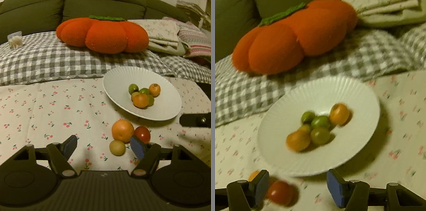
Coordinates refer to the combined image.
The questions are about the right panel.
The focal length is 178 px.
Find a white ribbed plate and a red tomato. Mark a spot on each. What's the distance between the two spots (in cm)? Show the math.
White ribbed plate: pixel (357, 95), depth ≈ 28.6 cm
Red tomato: pixel (280, 192), depth ≈ 23.2 cm
Offset across the image ≈ 19.2 cm
Depth offset = 28.6 - 23.2 = 5.4 cm
Total distance = √(offset across the image² + depth offset²) = √(19.2² + 5.4²) = 19.9 cm
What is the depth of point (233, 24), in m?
0.774
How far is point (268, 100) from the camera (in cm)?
40.6
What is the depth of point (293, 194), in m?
0.251
